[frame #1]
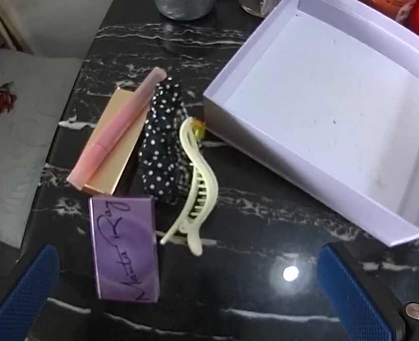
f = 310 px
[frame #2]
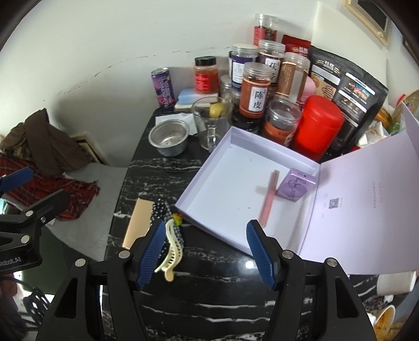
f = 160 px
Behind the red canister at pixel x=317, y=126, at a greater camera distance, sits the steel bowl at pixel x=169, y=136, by 146mm.
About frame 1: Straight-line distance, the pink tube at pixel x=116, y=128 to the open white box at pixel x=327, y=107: 214mm.
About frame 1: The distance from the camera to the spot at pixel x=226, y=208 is 283mm.
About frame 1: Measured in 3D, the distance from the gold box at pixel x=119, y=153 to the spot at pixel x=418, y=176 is 292mm.
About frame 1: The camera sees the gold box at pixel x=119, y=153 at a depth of 263mm.
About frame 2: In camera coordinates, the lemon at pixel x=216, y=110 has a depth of 385mm.
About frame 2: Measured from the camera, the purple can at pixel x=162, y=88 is 418mm away.
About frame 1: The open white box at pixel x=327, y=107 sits 313mm from the camera.
